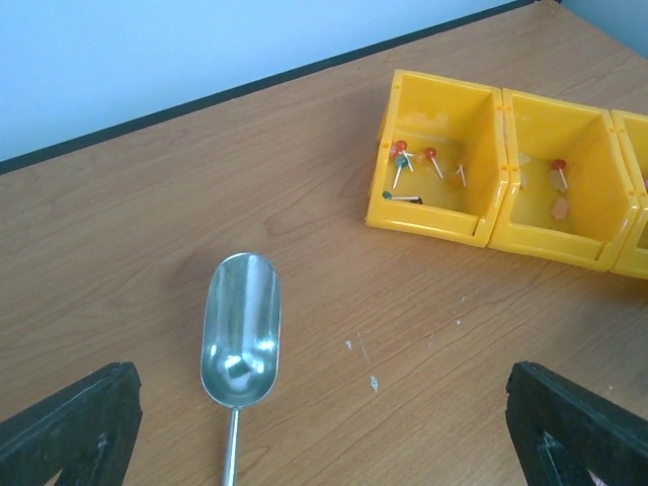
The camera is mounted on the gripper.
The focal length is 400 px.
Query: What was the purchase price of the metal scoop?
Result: The photo cannot show that.
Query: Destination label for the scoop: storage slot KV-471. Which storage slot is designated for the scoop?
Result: The scoop is designated for storage slot KV-471.
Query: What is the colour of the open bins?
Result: The open bins are yellow.
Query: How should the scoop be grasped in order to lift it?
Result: It should be grasped firmly by its slender handle and kept level while it is lifted.
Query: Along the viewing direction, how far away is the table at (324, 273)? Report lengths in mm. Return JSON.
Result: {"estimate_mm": 384}
